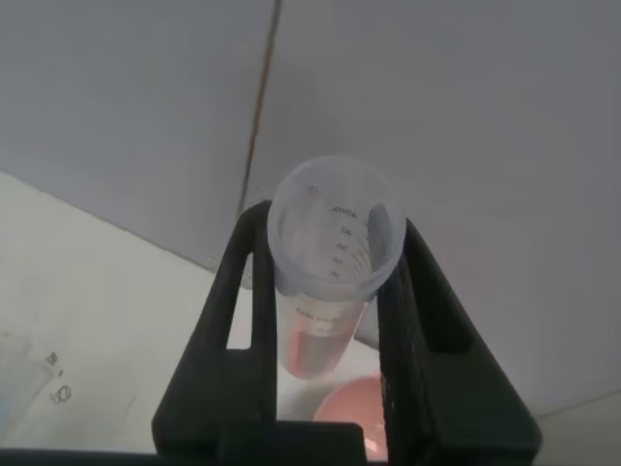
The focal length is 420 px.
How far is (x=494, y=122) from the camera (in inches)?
10.33

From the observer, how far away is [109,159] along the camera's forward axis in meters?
0.424

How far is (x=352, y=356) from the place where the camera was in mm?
489

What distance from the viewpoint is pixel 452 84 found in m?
0.254

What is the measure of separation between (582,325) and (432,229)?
0.521ft

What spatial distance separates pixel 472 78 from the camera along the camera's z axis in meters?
0.248

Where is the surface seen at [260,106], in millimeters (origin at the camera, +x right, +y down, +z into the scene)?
(-37, -94, 312)

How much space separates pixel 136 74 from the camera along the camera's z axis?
0.328 m

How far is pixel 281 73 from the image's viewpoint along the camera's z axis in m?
0.286

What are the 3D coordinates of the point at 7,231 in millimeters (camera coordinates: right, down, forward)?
(-361, -2, 478)

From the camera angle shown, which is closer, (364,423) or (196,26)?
(196,26)

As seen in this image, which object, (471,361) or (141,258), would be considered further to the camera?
(141,258)

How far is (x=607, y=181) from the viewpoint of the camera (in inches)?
10.52

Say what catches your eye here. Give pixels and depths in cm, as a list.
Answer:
- tube (324, 304): 10.4 cm

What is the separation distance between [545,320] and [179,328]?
0.363m

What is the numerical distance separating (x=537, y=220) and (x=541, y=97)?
3.75 inches

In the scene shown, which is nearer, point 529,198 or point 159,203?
point 529,198

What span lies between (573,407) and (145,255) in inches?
20.02
